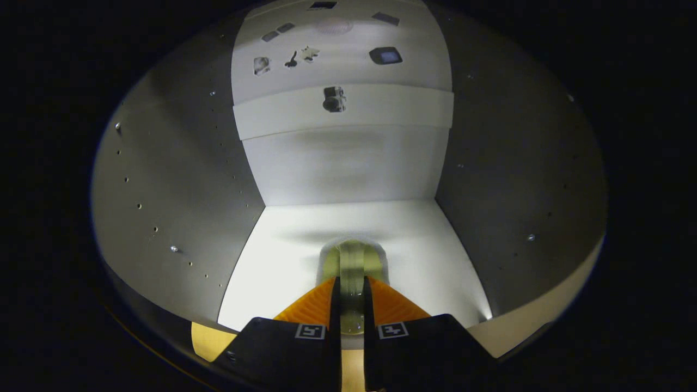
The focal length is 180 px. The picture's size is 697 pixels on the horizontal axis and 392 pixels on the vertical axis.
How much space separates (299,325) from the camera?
0.065 metres

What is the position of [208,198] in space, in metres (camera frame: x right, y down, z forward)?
(-0.185, -0.006, 0.176)

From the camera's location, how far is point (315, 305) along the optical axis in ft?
0.311

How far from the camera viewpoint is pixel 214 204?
18.7 centimetres

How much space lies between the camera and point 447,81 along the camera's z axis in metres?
0.168

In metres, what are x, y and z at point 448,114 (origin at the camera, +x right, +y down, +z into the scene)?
(0.142, -0.149, 0.203)

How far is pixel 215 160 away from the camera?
0.185 m

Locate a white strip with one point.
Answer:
(381, 111)

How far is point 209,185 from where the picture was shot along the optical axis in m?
0.177

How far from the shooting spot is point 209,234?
0.565 feet

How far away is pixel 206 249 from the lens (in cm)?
16.1

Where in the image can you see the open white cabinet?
[180,179]

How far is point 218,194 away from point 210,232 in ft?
0.196
